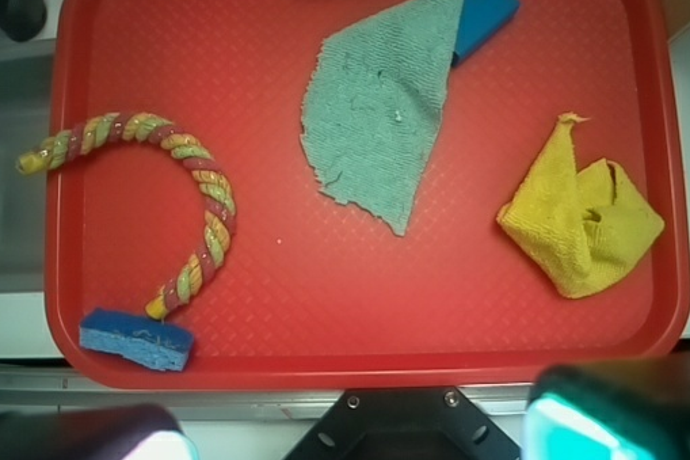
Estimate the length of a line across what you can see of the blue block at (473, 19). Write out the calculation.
Actual size ≈ 2.7 cm
Edges: (462, 8), (491, 37)
Size in the image = √((491 − 462)² + (37 − 8)²) = 41 px
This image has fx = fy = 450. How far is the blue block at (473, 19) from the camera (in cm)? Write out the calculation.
Depth = focal length × actual size / size in the image = 450 × 2.7 / 41 = 29.6 cm
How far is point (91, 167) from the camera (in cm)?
28.2
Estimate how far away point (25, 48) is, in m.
0.295
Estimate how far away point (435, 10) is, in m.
0.282
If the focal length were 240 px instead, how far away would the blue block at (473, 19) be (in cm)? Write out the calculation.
Depth = focal length × actual size / size in the image = 240 × 2.7 / 41 = 15.8 cm
